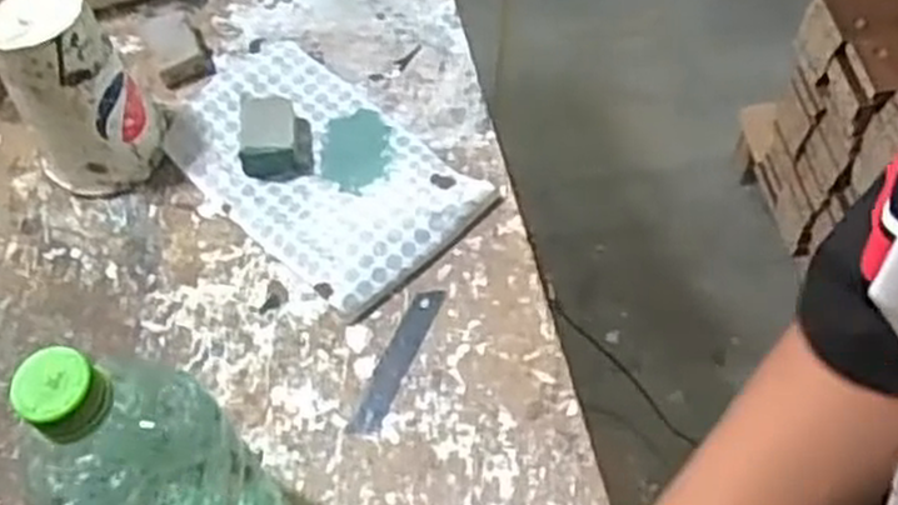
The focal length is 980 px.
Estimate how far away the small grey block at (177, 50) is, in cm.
69.4
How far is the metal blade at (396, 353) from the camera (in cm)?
56.9
